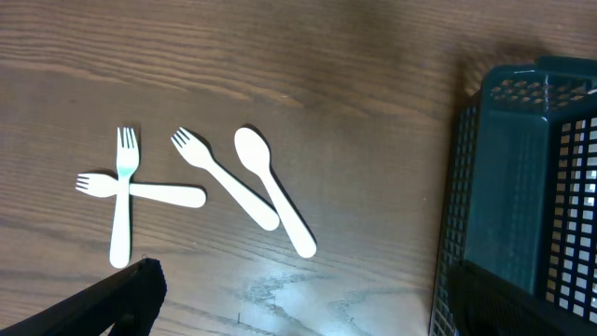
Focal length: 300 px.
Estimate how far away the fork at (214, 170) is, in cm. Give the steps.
Actual size ≈ 15.9 cm
Edges: (175, 133), (275, 227)
Size in pixels = sqrt((275 - 175)^2 + (227 - 133)^2) = 137 px
Distance from the camera = focal length * actual size / size in pixels = 300 * 15.9 / 137 = 34.8 cm
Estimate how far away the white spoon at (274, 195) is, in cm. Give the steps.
Actual size ≈ 16.4 cm
Edges: (241, 128), (306, 258)
Size in pixels = sqrt((306 - 241)^2 + (258 - 128)^2) = 145 px
Distance from the camera = focal length * actual size / size in pixels = 300 * 16.4 / 145 = 33.9 cm
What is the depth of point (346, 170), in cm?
34.1
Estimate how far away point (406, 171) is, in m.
0.337
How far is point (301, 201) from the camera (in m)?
0.343
